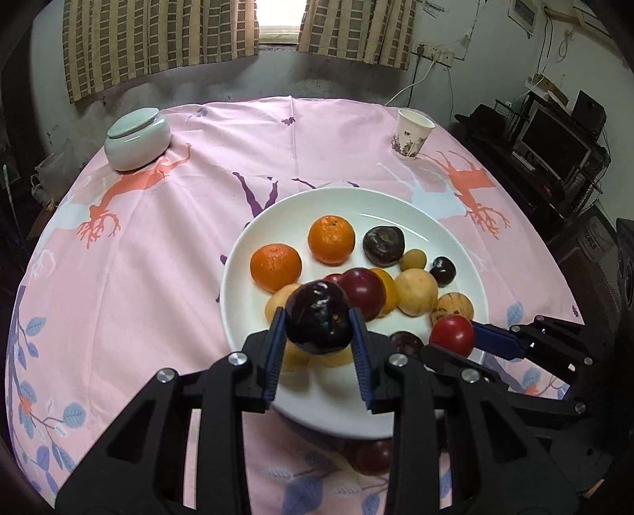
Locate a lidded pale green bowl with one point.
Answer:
(137, 137)

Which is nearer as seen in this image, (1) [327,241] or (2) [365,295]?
(2) [365,295]

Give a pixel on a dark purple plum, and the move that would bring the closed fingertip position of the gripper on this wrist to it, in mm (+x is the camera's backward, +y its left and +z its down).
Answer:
(318, 317), offset (26, -1, -6)

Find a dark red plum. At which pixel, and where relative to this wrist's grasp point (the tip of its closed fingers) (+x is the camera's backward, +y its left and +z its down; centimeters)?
[363,292], offset (-3.5, -3.2, -0.6)

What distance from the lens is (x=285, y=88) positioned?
0.884m

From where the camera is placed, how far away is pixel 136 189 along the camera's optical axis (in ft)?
0.971

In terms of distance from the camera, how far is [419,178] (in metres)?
0.375

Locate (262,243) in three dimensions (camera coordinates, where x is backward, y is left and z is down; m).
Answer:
(-0.233, 0.053, -0.008)

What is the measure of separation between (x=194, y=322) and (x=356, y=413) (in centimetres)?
15.7

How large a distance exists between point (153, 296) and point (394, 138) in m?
0.444

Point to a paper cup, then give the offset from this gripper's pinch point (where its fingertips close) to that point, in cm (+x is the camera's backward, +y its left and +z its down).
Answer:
(412,133), offset (-23.6, -16.7, -24.0)

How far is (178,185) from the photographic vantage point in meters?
0.299

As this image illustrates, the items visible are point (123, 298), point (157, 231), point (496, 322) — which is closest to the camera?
point (123, 298)

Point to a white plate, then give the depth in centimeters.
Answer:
(396, 206), 28.0 centimeters

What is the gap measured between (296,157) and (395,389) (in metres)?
0.371

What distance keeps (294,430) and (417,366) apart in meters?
0.137

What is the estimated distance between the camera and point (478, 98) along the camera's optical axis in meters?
0.948

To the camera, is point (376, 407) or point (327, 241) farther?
point (327, 241)

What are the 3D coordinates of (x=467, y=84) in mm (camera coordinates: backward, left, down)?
(-899, -816, -909)

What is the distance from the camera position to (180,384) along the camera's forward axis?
2.53 inches

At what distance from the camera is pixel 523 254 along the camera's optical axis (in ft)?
0.950

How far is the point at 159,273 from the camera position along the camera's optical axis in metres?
0.218
